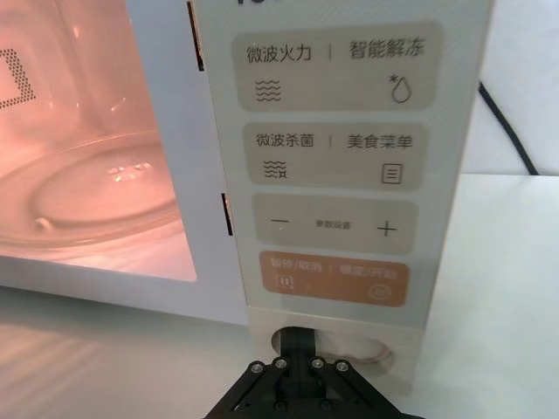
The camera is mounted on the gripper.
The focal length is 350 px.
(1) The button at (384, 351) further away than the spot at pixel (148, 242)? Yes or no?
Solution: No.
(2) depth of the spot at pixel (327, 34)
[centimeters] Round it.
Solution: Maybe 9 cm.
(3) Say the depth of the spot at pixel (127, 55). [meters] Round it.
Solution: Looks like 0.38 m.
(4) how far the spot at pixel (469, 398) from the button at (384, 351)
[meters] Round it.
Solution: Looks like 0.07 m.
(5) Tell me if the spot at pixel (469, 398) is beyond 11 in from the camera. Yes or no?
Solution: No.
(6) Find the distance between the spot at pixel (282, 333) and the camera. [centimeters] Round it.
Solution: Roughly 17 cm from the viewpoint.
